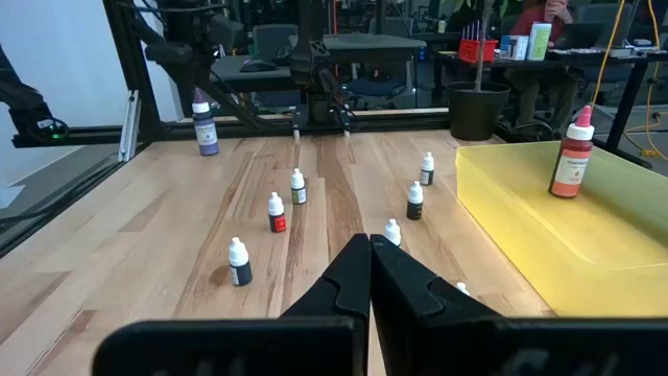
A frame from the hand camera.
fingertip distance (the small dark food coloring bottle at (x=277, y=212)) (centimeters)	30.0
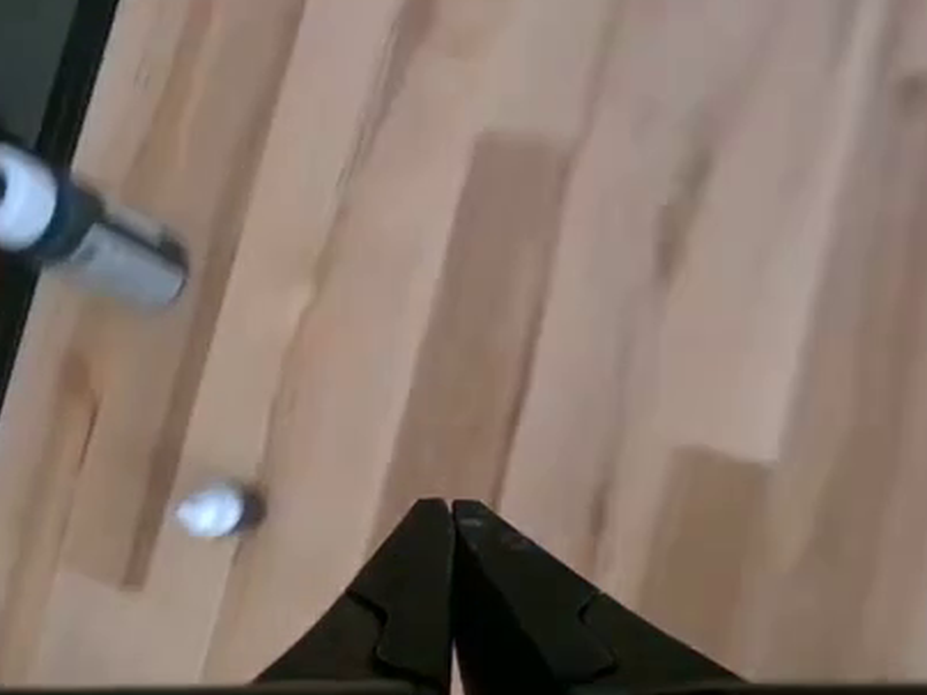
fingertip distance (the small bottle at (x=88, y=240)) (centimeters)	20.5
